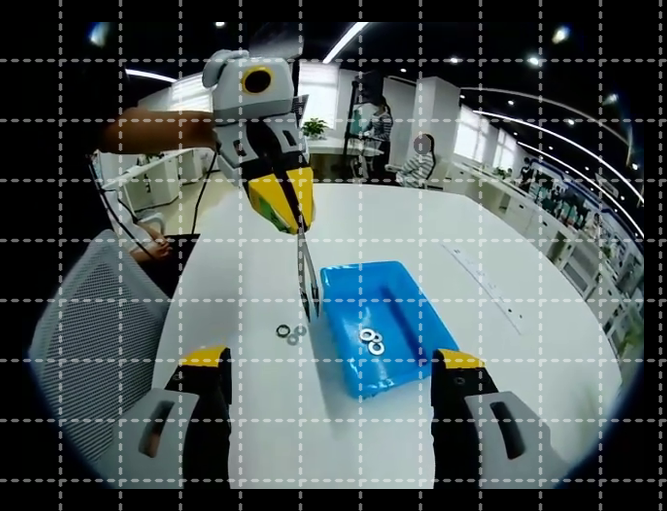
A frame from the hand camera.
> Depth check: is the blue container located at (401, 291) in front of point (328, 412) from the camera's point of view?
No
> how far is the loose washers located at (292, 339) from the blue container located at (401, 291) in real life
About 6.5 inches
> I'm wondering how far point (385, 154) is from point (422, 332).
About 96.7 inches
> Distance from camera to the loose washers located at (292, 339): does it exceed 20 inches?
No
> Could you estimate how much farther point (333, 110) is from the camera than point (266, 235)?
About 112.3 inches
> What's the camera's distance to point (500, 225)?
About 26.4 inches
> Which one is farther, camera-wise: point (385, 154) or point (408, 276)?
Point (385, 154)
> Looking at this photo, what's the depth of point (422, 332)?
About 9.2 inches
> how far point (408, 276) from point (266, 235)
About 11.7 inches
